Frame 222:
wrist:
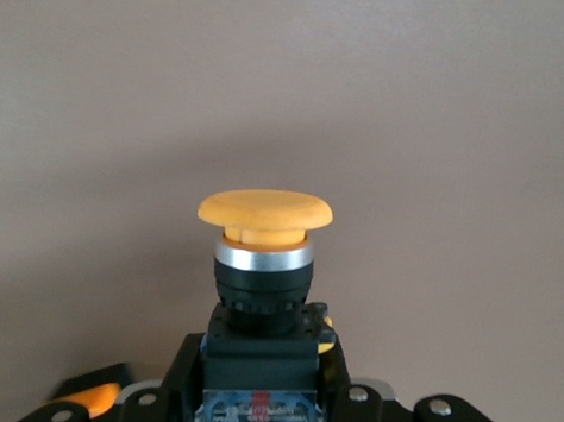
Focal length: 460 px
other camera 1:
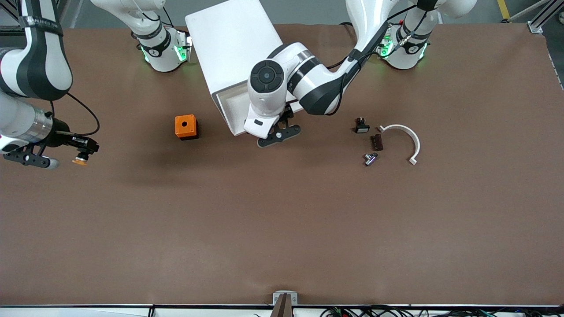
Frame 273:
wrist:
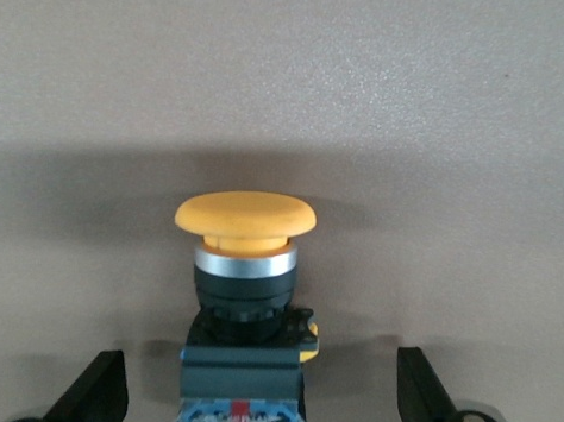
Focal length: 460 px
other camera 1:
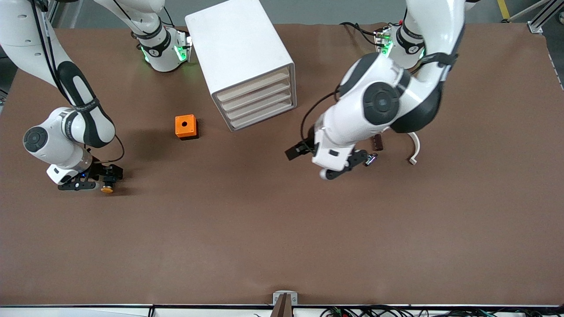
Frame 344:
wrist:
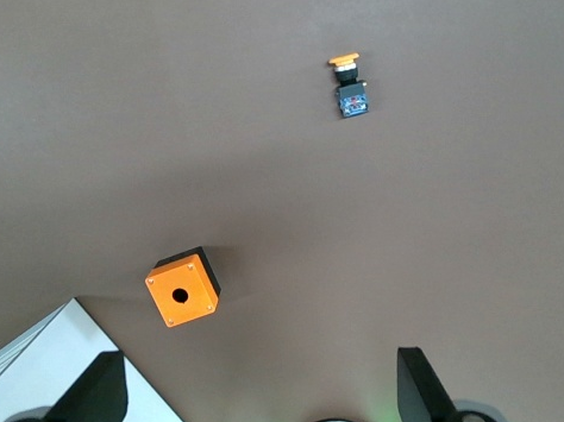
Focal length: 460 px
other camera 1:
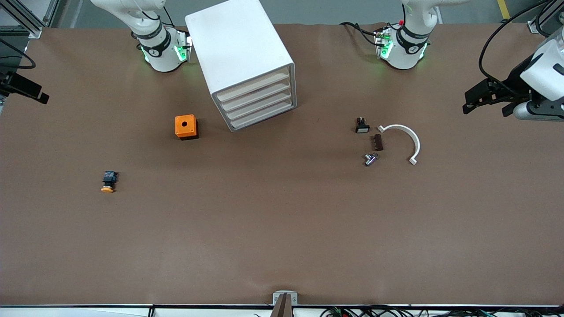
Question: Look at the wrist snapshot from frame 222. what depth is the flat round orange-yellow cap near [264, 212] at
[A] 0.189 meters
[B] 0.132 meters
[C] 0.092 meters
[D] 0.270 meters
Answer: [B] 0.132 meters

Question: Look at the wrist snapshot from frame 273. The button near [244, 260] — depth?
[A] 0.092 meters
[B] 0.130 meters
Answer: [B] 0.130 meters

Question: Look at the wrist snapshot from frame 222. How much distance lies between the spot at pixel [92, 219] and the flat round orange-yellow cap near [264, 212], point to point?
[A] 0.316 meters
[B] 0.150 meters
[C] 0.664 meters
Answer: [A] 0.316 meters

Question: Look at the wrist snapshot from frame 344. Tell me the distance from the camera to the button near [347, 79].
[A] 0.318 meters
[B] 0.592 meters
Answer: [B] 0.592 meters

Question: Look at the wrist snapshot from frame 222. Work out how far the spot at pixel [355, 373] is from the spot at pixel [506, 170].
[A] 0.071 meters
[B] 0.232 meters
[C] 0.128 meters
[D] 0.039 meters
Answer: [B] 0.232 meters

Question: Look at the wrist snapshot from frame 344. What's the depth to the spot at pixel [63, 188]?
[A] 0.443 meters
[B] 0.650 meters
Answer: [B] 0.650 meters

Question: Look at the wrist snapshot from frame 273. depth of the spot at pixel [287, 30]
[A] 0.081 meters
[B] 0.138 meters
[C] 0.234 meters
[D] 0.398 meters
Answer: [B] 0.138 meters

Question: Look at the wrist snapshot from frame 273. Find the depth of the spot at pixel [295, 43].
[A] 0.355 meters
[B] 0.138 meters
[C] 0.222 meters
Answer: [B] 0.138 meters

